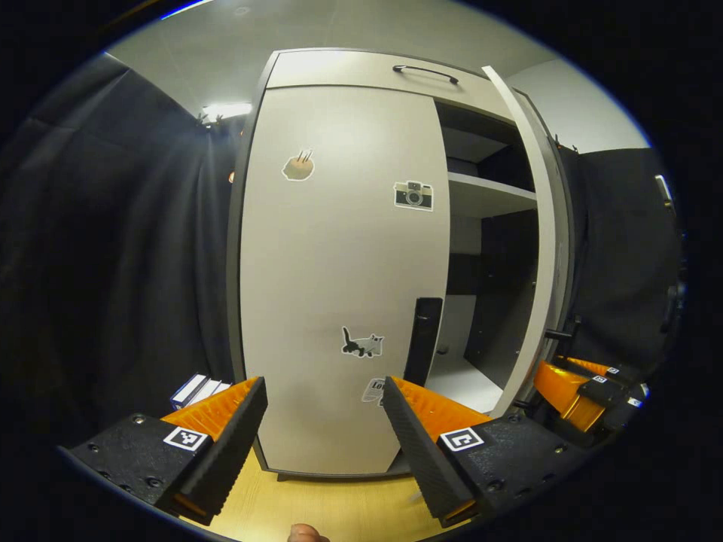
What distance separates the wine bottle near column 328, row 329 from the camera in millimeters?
I can't tell, because I don't see any wine bottle.

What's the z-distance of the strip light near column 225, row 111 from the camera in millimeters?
714 millimeters.

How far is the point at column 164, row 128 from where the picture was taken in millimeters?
458 millimeters.

